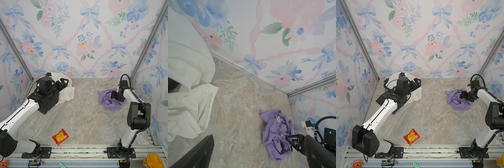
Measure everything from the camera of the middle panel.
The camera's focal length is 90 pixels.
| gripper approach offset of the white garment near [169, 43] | 20 centimeters |
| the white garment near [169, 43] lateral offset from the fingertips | left by 22 centimeters |
